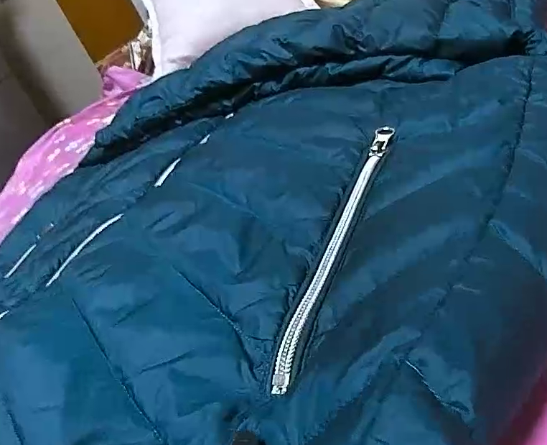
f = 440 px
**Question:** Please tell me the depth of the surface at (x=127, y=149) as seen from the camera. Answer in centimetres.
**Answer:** About 47.4 cm from the camera.

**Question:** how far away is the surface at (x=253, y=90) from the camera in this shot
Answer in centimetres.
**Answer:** It's roughly 38.5 cm from the lens.

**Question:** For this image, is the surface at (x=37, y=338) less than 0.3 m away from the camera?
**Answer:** Yes.

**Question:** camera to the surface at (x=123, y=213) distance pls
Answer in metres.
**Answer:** That's 0.310 m.

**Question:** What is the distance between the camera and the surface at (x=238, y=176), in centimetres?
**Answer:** 26.5 cm, roughly.

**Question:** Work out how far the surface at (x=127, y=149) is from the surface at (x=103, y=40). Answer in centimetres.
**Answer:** Somewhere around 143.2 cm.

